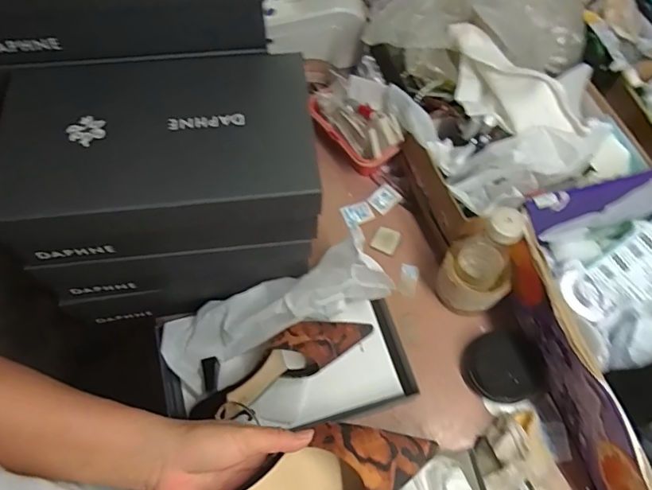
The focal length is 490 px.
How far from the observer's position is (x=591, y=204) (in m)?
0.624

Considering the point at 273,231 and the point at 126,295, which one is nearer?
the point at 273,231

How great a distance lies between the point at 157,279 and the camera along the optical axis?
1.860 ft

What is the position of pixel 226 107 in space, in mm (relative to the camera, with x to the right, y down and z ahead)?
(-98, -134, 479)

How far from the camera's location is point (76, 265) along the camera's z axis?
51.2cm

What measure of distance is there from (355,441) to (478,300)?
297 millimetres

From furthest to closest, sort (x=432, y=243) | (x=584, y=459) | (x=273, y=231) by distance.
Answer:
(x=432, y=243) > (x=584, y=459) > (x=273, y=231)

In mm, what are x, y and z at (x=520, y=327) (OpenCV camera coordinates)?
(257, 109, 647)

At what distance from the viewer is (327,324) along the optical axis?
1.966 feet

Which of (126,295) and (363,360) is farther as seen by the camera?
(363,360)

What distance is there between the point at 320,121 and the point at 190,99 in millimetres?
334

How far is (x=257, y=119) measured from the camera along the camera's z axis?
476mm

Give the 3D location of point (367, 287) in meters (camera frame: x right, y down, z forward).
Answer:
(0.051, 0.052, 0.593)

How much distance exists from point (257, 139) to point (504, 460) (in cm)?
46.1

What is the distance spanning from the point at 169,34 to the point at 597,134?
544mm

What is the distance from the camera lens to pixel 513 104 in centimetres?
66.8

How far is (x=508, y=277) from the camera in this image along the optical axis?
62.7 centimetres

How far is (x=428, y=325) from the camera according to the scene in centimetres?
68.2

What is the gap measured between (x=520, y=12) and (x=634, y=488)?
63.6 centimetres

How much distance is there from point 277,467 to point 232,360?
248mm

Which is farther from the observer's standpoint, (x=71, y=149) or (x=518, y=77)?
(x=518, y=77)

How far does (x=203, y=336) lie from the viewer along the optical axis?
627 mm

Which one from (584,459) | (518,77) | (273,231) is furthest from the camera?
(518,77)
